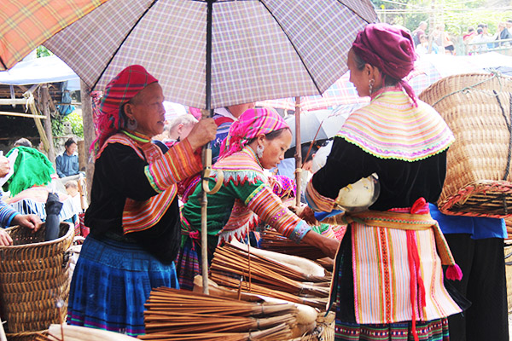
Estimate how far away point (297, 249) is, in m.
3.25
